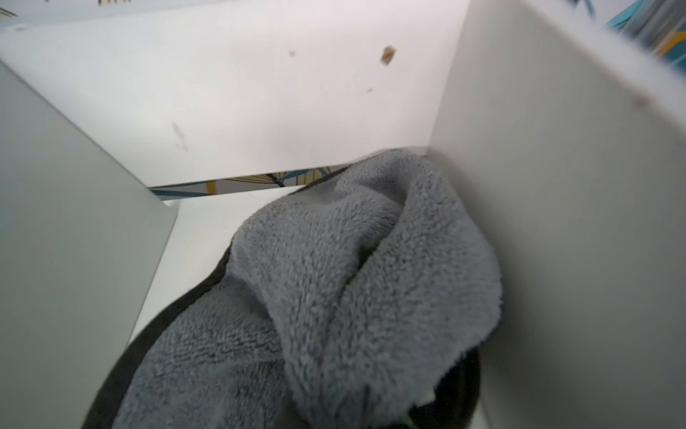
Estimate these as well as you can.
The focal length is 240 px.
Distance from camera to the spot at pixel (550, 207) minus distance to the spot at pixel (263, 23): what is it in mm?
-22 mm.
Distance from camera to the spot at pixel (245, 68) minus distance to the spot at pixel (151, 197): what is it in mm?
-53 mm.
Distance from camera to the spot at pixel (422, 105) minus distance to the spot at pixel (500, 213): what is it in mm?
33 mm.
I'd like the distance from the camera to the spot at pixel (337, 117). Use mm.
119 mm.
